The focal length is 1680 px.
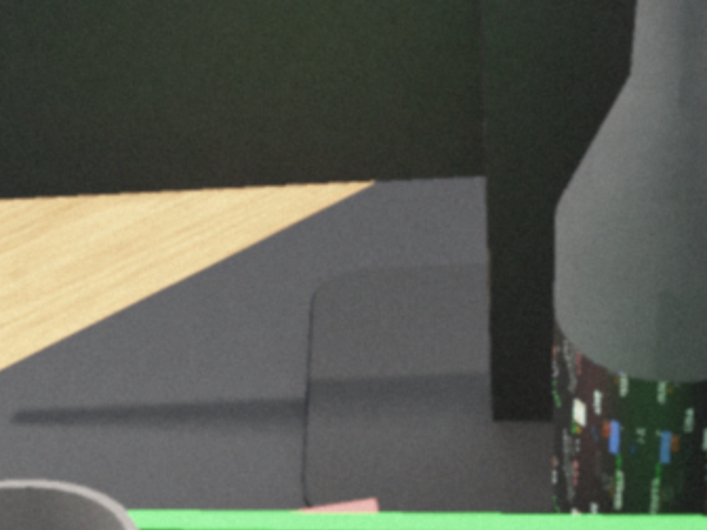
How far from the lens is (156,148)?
673 millimetres

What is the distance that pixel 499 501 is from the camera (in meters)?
0.685

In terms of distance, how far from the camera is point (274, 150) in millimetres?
673

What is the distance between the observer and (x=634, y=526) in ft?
1.484

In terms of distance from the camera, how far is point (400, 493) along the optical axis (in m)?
0.693

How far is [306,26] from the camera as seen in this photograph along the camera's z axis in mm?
639
